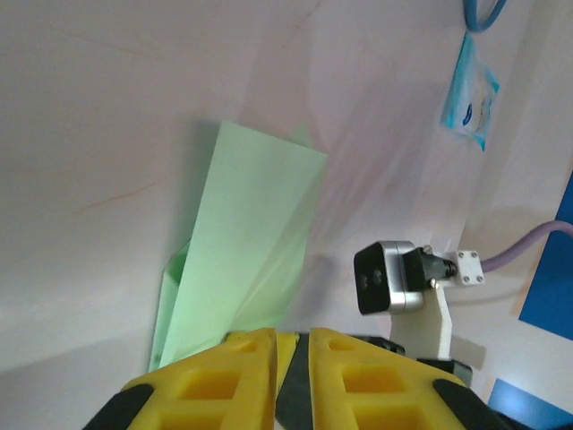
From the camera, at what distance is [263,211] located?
0.176 meters

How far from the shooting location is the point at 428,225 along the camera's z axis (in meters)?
0.433

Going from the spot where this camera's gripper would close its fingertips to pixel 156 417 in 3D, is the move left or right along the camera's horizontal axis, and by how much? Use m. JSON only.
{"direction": "left", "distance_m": 0.022}

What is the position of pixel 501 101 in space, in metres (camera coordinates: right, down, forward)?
(0.362, -0.190, 0.587)

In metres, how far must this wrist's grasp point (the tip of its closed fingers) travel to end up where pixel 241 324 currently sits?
0.100

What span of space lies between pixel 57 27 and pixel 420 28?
248 mm

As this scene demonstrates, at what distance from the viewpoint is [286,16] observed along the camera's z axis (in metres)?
0.151

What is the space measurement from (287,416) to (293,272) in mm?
83

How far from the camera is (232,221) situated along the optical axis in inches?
6.31

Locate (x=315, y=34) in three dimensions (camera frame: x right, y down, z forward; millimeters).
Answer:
(14, -87, 168)

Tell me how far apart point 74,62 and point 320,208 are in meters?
0.151

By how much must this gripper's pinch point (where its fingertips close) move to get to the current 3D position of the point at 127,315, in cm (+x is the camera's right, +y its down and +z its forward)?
(-6.1, 0.3, 3.7)

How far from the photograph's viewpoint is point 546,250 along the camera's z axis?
2.042 feet

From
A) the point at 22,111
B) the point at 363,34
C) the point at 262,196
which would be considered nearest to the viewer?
the point at 22,111

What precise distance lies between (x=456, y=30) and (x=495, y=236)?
474 mm

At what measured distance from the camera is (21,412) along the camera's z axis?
11.0 cm

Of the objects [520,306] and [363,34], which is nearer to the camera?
[363,34]

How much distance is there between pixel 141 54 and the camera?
0.353 feet

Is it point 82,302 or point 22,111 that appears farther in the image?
point 82,302

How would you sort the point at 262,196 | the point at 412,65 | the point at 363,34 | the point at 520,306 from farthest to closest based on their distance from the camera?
1. the point at 520,306
2. the point at 412,65
3. the point at 363,34
4. the point at 262,196

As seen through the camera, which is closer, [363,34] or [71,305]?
[71,305]

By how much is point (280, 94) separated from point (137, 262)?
9.5cm

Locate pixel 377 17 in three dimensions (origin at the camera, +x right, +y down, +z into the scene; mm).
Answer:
(54, -117, 208)

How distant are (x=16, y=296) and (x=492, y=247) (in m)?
0.742

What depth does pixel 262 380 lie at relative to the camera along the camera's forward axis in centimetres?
6.6

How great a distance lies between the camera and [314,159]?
198 millimetres

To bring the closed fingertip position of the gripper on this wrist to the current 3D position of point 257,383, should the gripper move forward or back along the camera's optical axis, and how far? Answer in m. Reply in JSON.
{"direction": "back", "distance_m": 0.029}
